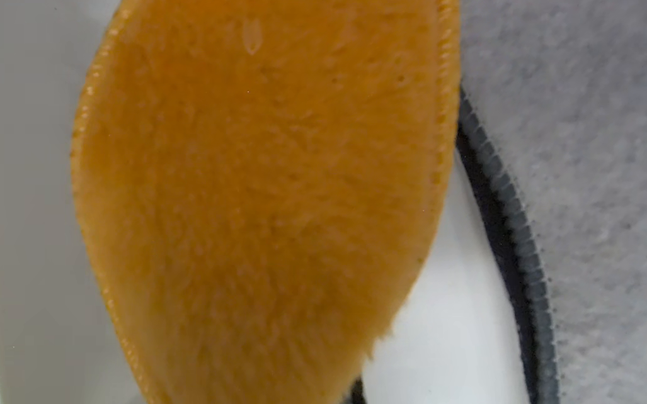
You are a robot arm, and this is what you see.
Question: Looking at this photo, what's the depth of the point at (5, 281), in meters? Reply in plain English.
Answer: The estimated depth of the point at (5, 281) from the camera is 0.092 m.

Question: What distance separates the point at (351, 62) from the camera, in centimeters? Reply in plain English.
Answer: Relative to the camera, the point at (351, 62) sits at a depth of 8.6 cm.

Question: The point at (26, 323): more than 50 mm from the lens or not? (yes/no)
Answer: yes

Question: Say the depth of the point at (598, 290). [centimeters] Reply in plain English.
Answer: The camera is separated from the point at (598, 290) by 12.7 cm.

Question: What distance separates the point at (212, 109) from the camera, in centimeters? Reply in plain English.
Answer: The point at (212, 109) sits 8.2 cm from the camera.

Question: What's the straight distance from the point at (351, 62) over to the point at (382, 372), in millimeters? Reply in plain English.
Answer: The vector from the point at (351, 62) to the point at (382, 372) has a length of 100 mm.

